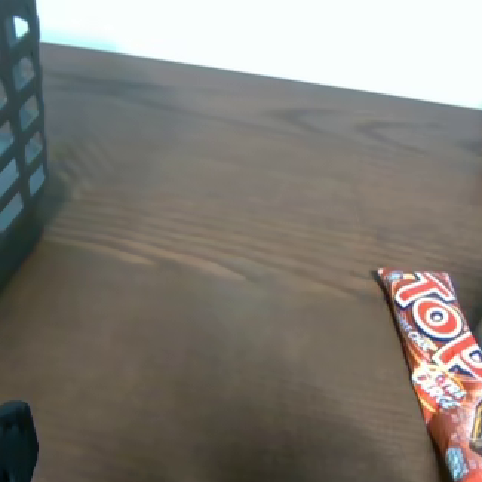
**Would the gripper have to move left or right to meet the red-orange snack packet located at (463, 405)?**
right

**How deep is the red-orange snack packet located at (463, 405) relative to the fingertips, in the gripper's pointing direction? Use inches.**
4.6

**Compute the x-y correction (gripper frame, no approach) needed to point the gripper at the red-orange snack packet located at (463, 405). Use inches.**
4.1 right and 4.0 down

